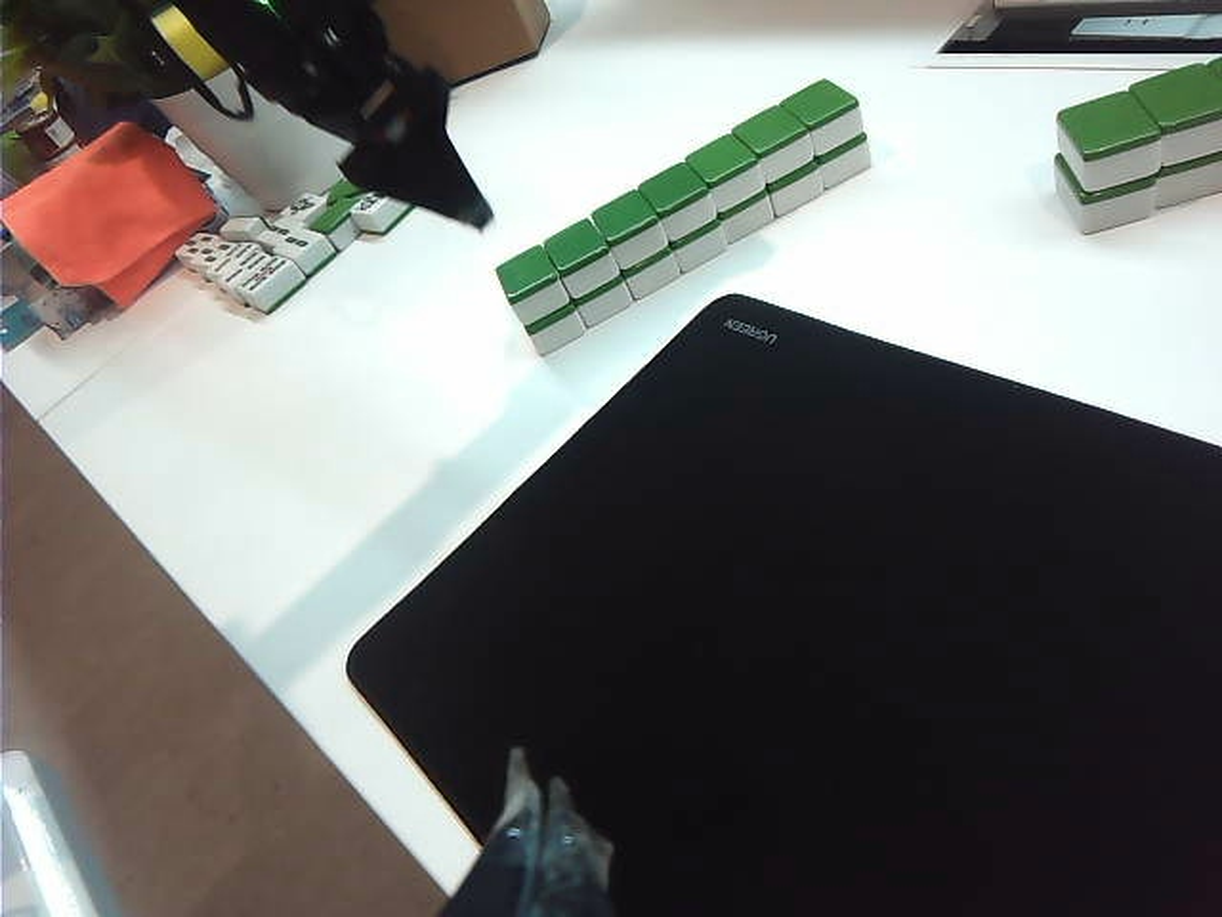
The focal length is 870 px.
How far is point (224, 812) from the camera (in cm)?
135.6
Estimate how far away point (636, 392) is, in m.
0.467
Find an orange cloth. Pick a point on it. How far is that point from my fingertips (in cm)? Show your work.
Where the fingertips would meet: at (541, 794), depth ≈ 9.6 cm
Orange cloth: at (105, 201), depth ≈ 79.5 cm
Forward = object depth − fingertip depth = 79.5 − 9.6 = 69.9 cm
Right of the fingertips ≈ -46.2 cm
Down from the fingertips ≈ -26.9 cm
Total distance = √(forward² + right² + down²) = √(69.9² + (-46.2)² + (-26.9)²) = 88.0 cm
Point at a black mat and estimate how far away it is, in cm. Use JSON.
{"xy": [821, 612], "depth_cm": 33.8}
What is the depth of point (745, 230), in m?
0.528
